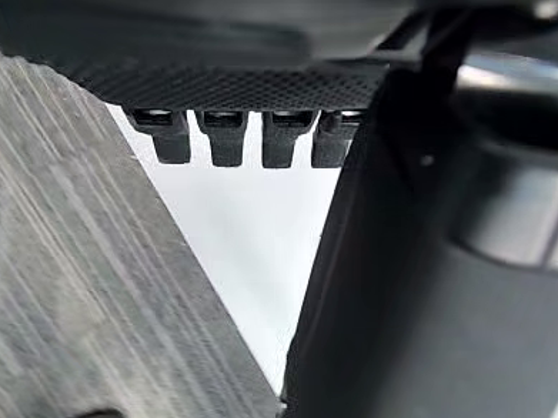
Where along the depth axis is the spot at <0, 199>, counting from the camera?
52.3 centimeters.
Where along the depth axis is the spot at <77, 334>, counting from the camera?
54.3 centimeters.
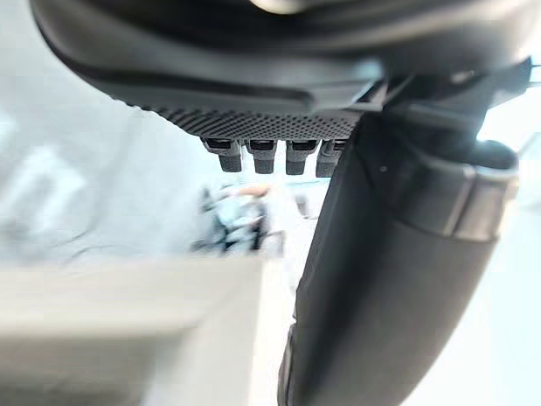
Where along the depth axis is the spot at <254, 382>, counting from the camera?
16.9 centimeters.
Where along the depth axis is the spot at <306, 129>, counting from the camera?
7.8 centimeters.
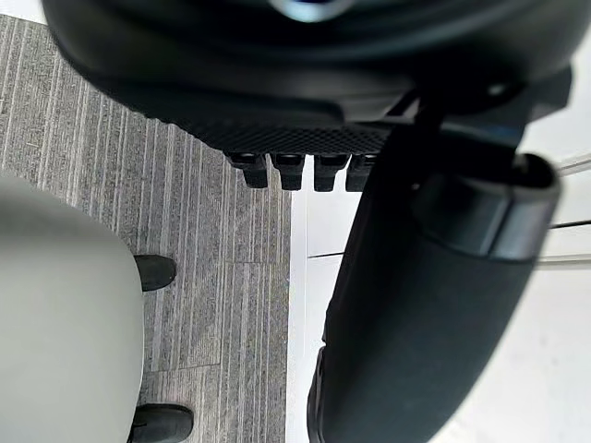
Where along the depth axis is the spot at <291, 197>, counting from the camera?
69.5 centimeters.
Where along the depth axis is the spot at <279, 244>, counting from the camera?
67.2 centimeters.
